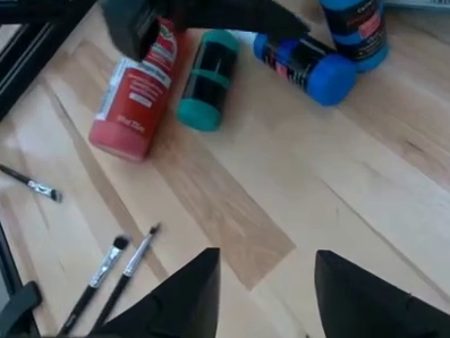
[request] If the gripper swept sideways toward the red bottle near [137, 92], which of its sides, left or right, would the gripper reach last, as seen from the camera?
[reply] Left.
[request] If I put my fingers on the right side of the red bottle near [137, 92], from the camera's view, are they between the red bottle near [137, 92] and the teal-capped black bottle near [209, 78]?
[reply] Yes.
